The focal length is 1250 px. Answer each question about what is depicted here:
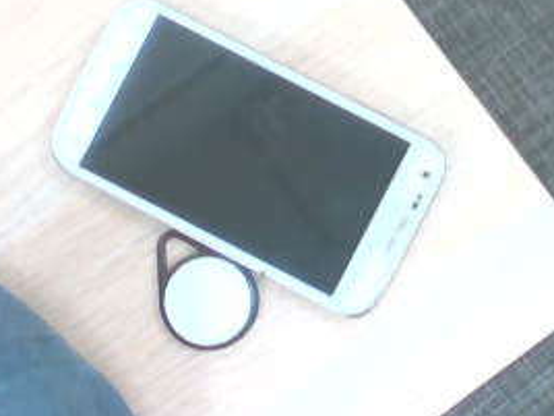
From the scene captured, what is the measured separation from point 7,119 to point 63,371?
0.108 m

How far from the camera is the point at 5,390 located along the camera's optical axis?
15.26 inches

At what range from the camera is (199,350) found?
0.443m

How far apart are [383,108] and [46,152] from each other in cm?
12.1

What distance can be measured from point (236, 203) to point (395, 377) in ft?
0.268

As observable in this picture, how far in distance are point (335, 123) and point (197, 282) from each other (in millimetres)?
73

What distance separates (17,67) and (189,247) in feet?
0.290

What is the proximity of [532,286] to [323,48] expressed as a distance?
11.0 cm

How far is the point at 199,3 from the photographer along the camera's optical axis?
0.445m

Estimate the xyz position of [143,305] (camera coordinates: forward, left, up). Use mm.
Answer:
(448, 46, -34)

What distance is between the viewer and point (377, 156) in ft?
1.401

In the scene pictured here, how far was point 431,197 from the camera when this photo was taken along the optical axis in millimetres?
426

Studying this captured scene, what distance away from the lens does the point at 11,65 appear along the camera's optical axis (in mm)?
457

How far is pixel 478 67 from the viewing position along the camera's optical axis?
1.208m

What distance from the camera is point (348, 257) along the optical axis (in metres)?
0.428

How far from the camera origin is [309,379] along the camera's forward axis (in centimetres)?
43.9

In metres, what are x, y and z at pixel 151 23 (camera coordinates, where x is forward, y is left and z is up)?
(0.438, 0.043, 0.064)

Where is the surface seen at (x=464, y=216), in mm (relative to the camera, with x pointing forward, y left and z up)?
(430, -65, -3)
